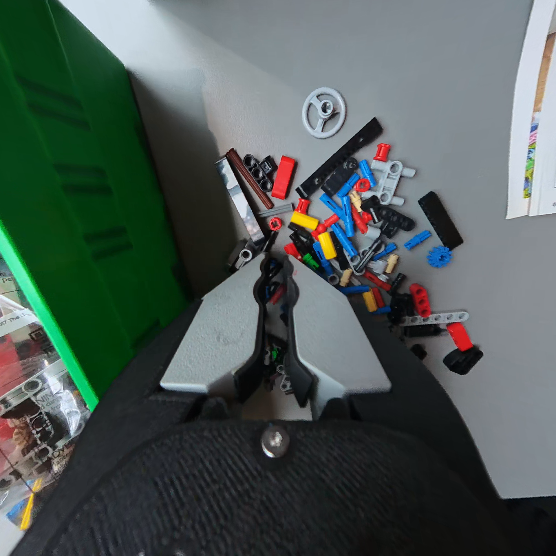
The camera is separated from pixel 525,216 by 0.14 meters.
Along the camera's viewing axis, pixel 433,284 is 0.16 meters out.
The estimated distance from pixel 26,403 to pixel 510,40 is 0.30 meters.
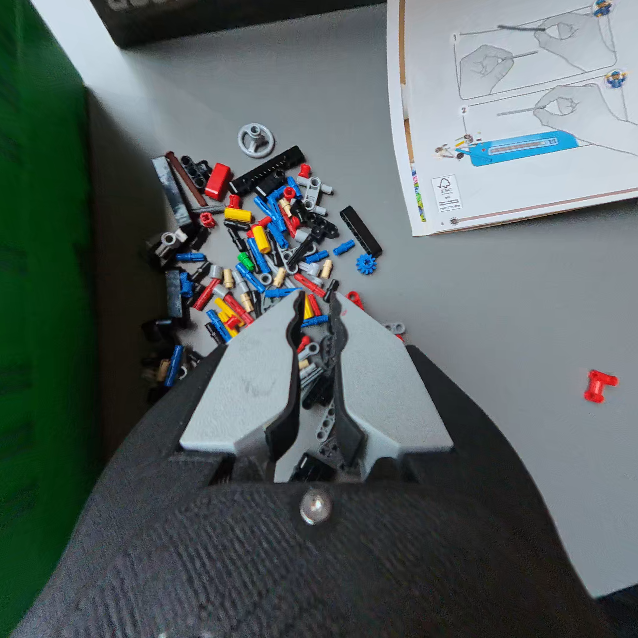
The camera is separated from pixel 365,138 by 0.19 meters.
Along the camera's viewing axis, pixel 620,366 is 0.21 meters out.
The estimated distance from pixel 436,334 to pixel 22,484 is 0.22 meters.
